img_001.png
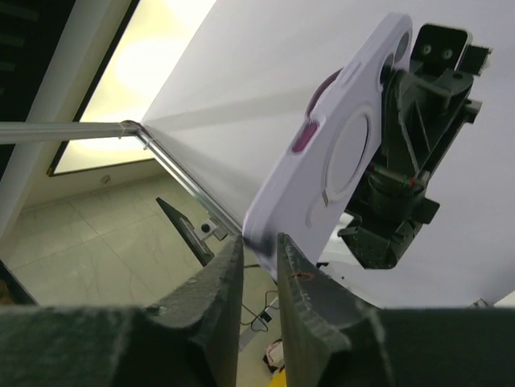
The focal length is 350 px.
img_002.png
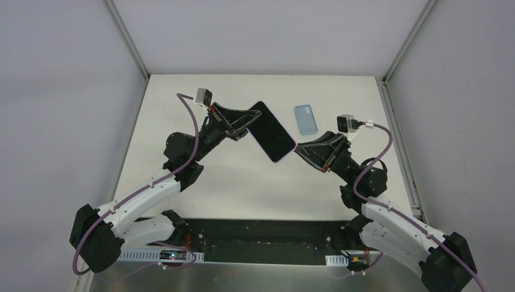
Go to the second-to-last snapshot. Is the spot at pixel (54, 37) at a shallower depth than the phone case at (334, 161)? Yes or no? No
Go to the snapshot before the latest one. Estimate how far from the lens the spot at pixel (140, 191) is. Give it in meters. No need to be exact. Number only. 3.9
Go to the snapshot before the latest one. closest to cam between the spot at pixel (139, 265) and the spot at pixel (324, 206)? spot at pixel (324, 206)
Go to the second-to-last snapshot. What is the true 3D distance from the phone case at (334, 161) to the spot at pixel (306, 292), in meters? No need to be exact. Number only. 0.1
